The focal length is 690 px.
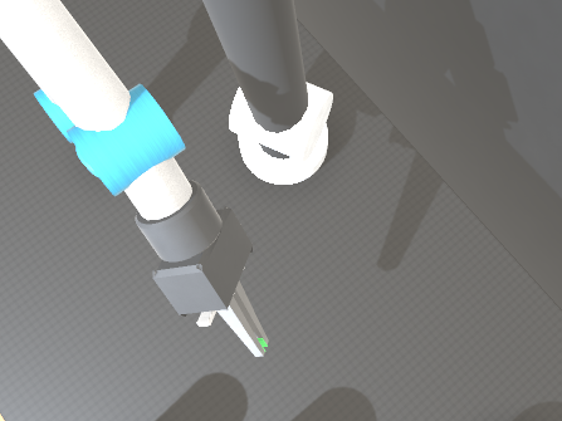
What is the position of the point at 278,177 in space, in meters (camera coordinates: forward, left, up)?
(0.897, 0.003, 0.043)

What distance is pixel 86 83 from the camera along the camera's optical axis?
1.803 ft

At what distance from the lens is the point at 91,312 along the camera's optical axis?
88.8 cm

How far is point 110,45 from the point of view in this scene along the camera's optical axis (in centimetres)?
99.3

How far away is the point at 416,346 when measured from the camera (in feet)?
2.829

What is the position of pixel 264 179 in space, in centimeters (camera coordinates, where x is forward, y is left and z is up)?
(91.8, 2.1, 4.2)

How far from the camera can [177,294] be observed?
65.5cm

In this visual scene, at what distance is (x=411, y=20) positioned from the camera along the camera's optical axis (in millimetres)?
1033

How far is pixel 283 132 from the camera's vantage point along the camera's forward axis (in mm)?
804

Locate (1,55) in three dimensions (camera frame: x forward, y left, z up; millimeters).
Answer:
(994, 391, 217)

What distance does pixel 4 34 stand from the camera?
532 millimetres

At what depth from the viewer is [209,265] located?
635 mm
